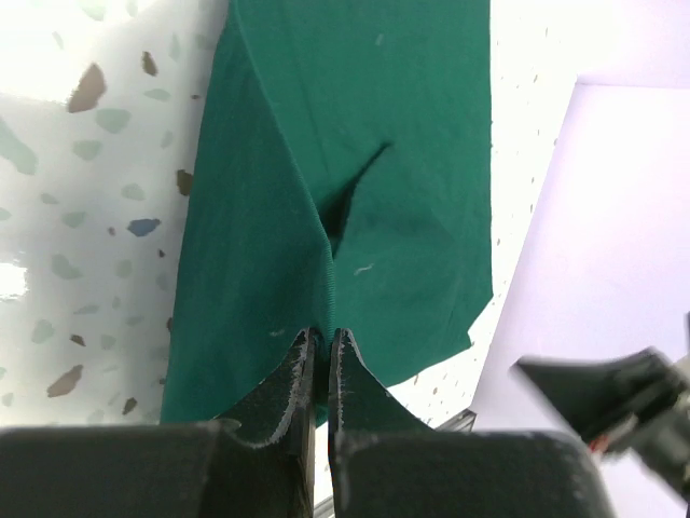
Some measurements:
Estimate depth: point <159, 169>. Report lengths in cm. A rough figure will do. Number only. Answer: 25
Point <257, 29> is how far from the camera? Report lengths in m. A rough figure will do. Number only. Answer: 0.27
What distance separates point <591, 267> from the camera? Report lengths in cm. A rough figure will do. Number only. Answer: 81
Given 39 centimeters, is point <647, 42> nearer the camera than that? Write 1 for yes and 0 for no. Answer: 0
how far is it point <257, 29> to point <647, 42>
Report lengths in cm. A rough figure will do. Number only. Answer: 62
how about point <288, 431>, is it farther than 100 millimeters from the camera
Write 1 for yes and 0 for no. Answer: 0
